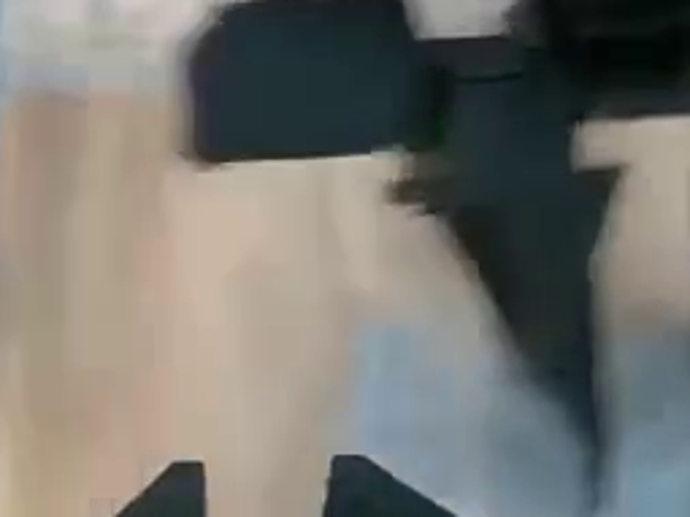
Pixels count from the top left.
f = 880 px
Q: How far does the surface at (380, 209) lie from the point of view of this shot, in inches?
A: 13.8
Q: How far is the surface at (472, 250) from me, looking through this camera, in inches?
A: 6.8
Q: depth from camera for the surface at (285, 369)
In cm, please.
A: 30.5
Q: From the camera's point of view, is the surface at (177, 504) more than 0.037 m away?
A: Yes
